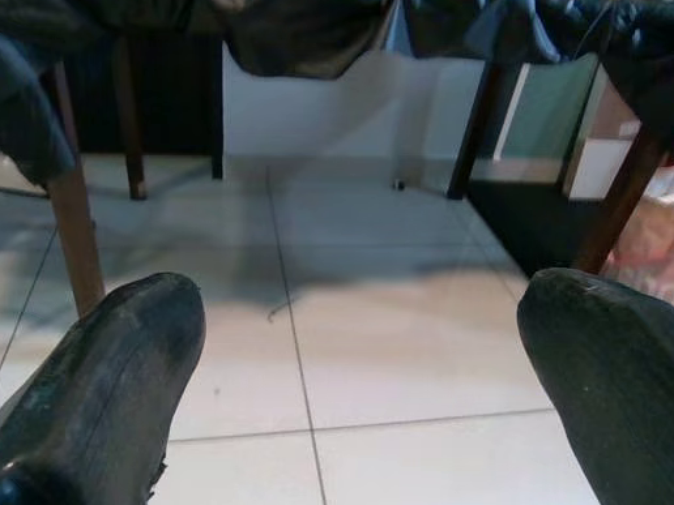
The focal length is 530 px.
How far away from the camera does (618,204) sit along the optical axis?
95.5cm

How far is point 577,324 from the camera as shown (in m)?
0.084

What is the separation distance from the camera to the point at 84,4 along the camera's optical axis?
1.953ft

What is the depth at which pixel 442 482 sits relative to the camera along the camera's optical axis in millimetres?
831

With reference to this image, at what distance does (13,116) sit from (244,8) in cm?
30.1

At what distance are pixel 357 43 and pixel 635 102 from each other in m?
0.499

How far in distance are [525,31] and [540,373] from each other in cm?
71.9

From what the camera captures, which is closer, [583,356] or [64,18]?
[583,356]

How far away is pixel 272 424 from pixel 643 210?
78.8cm

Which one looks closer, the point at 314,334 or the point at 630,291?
the point at 630,291

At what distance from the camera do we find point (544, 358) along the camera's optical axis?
9.4 centimetres

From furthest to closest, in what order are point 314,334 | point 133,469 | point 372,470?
point 314,334, point 372,470, point 133,469

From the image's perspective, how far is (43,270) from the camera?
1.097 metres

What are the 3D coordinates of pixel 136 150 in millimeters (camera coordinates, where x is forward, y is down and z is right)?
(1277, -250, -492)

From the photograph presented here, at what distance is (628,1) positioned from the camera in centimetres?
74.8

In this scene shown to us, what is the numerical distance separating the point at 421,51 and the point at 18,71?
485 millimetres

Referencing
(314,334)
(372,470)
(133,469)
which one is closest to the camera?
(133,469)

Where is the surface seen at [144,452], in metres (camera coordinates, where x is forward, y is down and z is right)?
(0.071, 0.028, -0.027)

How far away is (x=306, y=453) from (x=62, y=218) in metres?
0.520

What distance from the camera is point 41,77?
62.2cm

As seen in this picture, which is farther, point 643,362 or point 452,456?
point 452,456

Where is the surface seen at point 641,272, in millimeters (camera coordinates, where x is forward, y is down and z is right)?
(1039, 39, 596)

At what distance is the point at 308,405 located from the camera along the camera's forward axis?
91.8 cm
